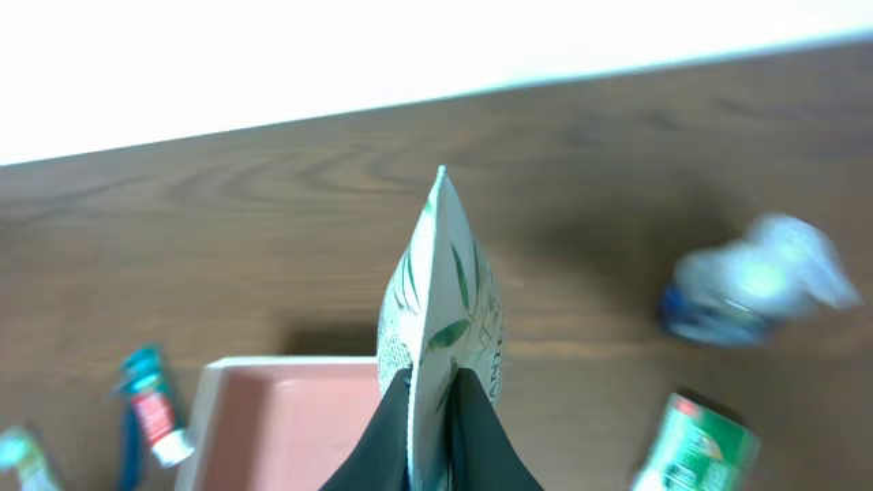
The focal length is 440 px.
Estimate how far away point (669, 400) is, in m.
0.376
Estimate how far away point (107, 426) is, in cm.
47.5
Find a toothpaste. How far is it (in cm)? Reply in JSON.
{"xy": [146, 386], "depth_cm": 47.0}
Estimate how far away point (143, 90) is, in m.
0.584
